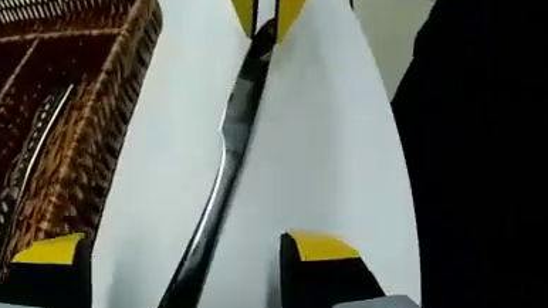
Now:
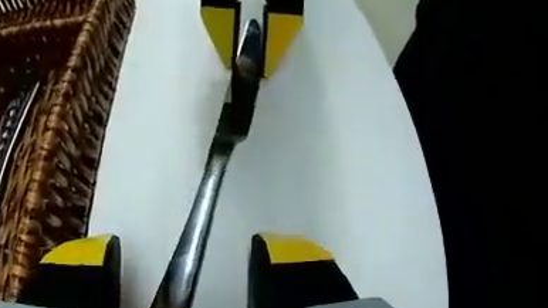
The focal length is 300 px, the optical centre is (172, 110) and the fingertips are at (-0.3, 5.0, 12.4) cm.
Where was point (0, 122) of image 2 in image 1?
[36, 113]
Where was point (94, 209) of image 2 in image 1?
[111, 191]
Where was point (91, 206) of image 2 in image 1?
[109, 188]
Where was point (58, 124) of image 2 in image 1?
[90, 115]
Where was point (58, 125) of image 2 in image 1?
[90, 116]
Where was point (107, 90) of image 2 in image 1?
[131, 93]
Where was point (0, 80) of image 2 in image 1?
[38, 77]
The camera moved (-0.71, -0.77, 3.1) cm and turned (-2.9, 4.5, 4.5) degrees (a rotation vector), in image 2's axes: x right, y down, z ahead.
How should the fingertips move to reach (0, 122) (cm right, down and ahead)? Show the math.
Match in image 1: (36, 113)
Lens distortion: too large to triangulate
Depth ≈ 19.1 cm
Right of the camera ≈ -12.4 cm
Down from the camera ≈ 0.9 cm
Offset = (right, down, depth) - fingertips = (-12.4, 0.9, 19.1) - (-0.3, 5.0, 12.4) = (-12.1, -4.1, 6.7) cm
Would closing now pinch that exact spot? no
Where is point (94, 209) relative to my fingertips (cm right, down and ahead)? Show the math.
Match in image 1: (111, 191)
Lens distortion: too large to triangulate
Depth ≈ 15.4 cm
Right of the camera ≈ -4.3 cm
Down from the camera ≈ 5.4 cm
Offset = (right, down, depth) - fingertips = (-4.3, 5.4, 15.4) - (-0.3, 5.0, 12.4) = (-4.0, 0.4, 3.0) cm
Would closing now pinch that exact spot? no
